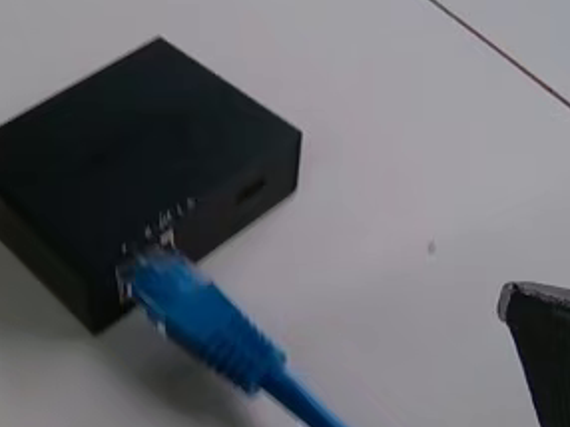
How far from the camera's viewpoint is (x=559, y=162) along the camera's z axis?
210 mm

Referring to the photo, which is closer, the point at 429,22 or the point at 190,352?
the point at 190,352

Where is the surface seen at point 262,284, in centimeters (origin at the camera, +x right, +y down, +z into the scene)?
(-0.5, 1.6, 17.6)

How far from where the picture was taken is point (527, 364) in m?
0.10

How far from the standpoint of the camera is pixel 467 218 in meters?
0.20

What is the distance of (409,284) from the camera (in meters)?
0.18

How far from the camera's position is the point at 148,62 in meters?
0.20

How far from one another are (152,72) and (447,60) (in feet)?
0.29

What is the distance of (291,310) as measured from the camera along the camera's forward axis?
172mm

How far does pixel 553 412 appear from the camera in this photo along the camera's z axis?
97 millimetres

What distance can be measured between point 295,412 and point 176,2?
15.3cm

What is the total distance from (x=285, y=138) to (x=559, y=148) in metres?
0.07

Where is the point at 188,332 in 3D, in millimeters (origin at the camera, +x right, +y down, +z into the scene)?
(-19, 23, 151)

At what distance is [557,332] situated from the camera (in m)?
0.10

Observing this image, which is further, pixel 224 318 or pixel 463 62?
pixel 463 62

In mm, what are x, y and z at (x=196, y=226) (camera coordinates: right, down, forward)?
(-19, 3, 172)

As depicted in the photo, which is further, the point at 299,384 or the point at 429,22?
the point at 429,22

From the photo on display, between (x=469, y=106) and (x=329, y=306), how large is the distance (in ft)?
0.26

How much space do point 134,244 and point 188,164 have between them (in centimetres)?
2.5

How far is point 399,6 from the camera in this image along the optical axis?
0.838 feet

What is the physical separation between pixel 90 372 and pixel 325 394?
4.8 cm
